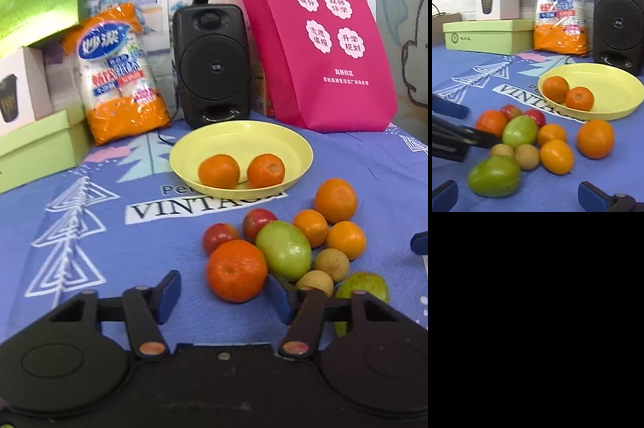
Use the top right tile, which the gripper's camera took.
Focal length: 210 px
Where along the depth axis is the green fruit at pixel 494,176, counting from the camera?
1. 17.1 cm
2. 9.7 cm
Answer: 1. 17.1 cm
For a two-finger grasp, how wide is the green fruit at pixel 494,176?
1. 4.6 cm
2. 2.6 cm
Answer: 1. 4.6 cm
